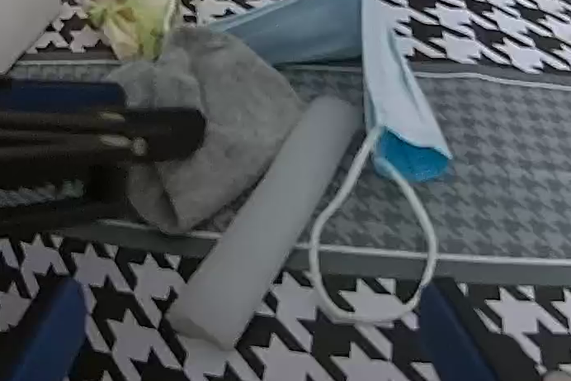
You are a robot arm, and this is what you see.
Find the grey cloth at (205, 71) in the image. Is the blue face mask to the right or left of it?
Answer: Right.
Quick one: the grey foam roll wider than 0.01 m? Yes or no?
Answer: Yes.
If a person carried the grey foam roll to the blue face mask, would they be moving it farther from the camera or closer to the camera?
Answer: Farther.
In terms of the image's left and right, which way does the blue face mask go to reach the grey foam roll?
Answer: Left.
With respect to the image's vertical axis, is the grey cloth at (205, 71) displaced down or up from the grey foam roll?
Answer: Up.
Starting from the grey foam roll, which way in the image do you go to reach the blue face mask: up or down?
Answer: Up.
